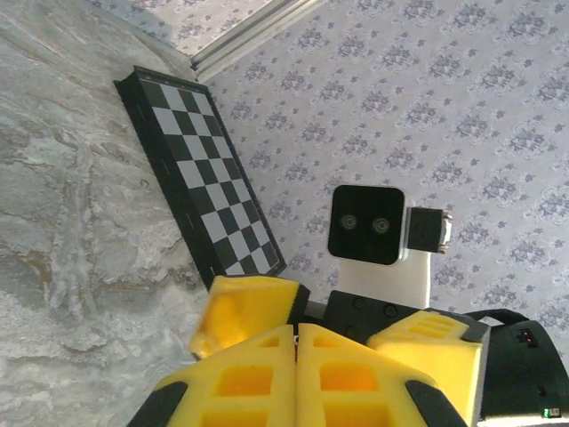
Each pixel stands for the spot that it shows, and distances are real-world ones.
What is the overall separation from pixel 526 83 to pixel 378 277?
1.794 feet

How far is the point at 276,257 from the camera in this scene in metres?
0.61

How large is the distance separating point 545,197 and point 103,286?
633 mm

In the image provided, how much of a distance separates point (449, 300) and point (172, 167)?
512mm

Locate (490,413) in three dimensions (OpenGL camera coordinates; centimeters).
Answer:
(11.5, -11.4, -19.7)

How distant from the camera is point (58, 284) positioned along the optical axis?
1.014ft

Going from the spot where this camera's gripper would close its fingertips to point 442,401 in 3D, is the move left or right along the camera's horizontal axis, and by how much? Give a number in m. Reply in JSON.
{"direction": "right", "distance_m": 0.024}

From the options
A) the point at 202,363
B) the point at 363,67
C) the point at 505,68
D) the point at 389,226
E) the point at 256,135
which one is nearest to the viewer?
the point at 202,363

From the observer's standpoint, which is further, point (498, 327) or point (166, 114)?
point (166, 114)

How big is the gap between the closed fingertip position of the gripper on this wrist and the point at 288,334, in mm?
11

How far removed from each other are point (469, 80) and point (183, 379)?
2.179ft

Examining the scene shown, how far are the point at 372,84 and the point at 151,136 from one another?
408 millimetres

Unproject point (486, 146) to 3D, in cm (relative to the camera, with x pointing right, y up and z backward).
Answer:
(33.1, 11.3, -57.8)

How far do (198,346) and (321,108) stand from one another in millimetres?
624

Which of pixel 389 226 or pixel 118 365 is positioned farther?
pixel 118 365

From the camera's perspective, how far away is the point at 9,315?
26.8cm

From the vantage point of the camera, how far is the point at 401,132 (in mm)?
634

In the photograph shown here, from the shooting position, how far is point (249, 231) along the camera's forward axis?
22.28 inches

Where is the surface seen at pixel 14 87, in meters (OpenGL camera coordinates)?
(-0.272, 0.125, -0.342)

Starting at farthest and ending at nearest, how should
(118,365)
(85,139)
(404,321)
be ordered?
(85,139) → (118,365) → (404,321)

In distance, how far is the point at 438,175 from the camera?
61.3 centimetres

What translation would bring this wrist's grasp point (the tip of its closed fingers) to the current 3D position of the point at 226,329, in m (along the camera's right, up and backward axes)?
(-0.024, -0.007, -0.035)

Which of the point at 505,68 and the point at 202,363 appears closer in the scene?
the point at 202,363

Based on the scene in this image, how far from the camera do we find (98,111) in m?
0.43

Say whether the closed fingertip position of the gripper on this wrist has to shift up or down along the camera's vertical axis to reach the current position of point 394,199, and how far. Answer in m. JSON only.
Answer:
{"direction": "up", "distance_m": 0.043}

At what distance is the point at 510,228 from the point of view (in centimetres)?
56.8

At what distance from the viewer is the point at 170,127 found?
1.572ft
